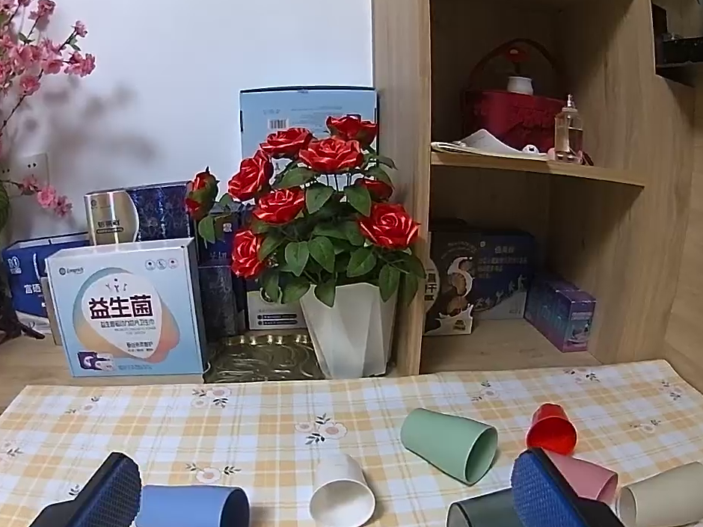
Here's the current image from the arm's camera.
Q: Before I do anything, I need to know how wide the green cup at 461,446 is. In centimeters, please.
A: approximately 6.5 centimeters
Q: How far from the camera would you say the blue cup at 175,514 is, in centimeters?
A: approximately 38.5 centimeters
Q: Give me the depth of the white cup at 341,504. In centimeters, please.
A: approximately 43.6 centimeters
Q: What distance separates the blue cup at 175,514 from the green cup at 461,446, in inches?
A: approximately 12.0 inches
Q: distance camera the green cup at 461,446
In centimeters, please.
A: approximately 47.5 centimeters
